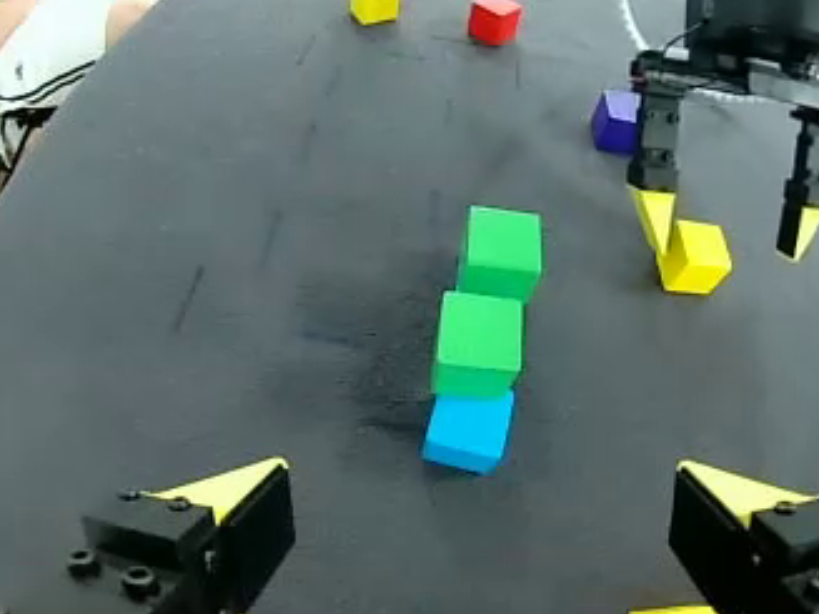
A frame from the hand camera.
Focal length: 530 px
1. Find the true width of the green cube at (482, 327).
Looks like 3.1cm.
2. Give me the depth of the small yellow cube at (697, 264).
About 27.1cm from the camera.
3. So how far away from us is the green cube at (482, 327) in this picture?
Maybe 19.4cm.
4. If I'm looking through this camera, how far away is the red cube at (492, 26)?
Looks like 38.5cm.
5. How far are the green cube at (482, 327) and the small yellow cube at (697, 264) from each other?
I get 14.3cm.
